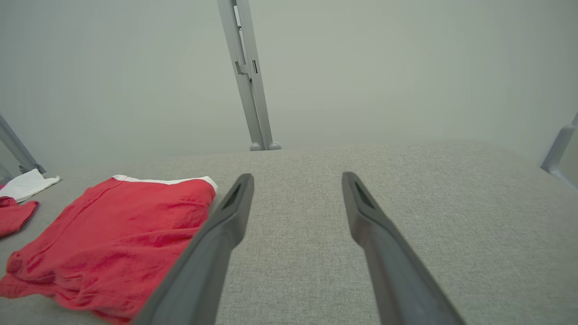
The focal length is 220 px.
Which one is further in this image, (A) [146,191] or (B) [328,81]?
(B) [328,81]

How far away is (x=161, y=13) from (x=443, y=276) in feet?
2.62

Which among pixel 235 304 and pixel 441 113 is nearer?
pixel 235 304

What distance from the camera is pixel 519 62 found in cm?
55.0

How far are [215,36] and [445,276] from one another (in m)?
0.69

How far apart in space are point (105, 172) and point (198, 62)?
1.267ft

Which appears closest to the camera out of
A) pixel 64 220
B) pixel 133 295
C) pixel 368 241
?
pixel 368 241

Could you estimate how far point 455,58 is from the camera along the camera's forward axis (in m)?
0.56

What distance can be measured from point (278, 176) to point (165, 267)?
0.644ft

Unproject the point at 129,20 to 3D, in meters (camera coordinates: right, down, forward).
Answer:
(-0.447, -0.393, 0.603)

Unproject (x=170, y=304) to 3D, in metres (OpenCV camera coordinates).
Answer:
(-0.029, 0.035, 0.053)

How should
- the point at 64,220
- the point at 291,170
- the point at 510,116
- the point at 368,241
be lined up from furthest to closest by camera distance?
the point at 510,116 → the point at 291,170 → the point at 64,220 → the point at 368,241

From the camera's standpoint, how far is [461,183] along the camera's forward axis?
0.30m

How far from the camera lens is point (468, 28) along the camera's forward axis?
524mm

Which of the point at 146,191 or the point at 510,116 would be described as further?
the point at 510,116

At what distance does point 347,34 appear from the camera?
0.56 meters

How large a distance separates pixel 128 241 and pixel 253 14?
0.58 meters

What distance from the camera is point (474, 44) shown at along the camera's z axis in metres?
0.54

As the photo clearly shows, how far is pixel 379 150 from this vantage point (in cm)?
40.0

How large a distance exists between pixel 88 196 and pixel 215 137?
1.719ft

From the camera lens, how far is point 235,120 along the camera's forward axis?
2.397 feet

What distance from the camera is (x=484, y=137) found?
0.66 m

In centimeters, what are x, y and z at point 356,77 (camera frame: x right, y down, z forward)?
(18.3, -23.0, 61.3)
